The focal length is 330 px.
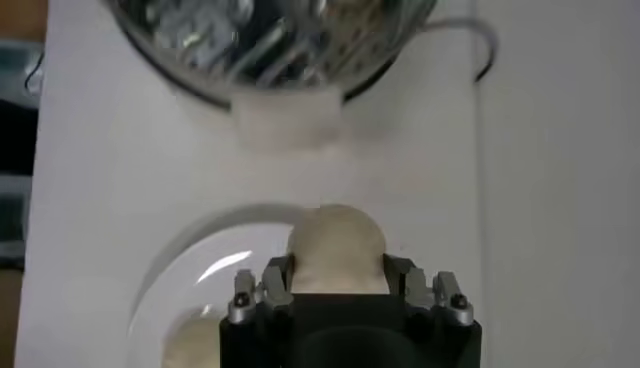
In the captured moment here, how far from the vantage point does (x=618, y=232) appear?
0.529 meters

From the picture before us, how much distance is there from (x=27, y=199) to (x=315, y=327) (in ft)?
3.305

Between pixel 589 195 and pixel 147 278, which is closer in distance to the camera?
pixel 147 278

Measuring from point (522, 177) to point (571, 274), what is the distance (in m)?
0.171

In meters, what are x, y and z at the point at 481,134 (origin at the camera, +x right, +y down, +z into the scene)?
(0.243, -0.078, 0.502)

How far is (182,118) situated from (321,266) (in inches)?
12.30

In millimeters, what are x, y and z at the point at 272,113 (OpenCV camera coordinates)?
(-39, -55, 249)

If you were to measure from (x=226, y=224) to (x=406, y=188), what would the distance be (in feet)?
0.830

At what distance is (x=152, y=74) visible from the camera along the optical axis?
0.424m

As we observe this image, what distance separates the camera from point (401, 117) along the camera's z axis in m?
0.479

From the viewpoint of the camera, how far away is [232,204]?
42.4cm

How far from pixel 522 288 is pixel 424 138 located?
27.1 centimetres

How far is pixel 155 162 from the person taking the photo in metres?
0.414

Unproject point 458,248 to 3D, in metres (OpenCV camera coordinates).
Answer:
(0.197, 0.092, 0.477)

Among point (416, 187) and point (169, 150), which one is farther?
point (416, 187)

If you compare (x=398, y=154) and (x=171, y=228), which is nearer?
(x=171, y=228)

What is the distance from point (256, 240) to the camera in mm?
403

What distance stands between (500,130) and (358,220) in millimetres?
392

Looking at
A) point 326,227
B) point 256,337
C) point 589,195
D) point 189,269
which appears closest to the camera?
point 256,337

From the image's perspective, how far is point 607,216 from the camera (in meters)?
0.529

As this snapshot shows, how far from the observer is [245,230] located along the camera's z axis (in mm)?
397

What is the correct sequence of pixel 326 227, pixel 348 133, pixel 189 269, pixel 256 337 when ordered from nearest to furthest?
pixel 256 337 → pixel 326 227 → pixel 189 269 → pixel 348 133

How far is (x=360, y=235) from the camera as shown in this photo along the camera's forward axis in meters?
0.226
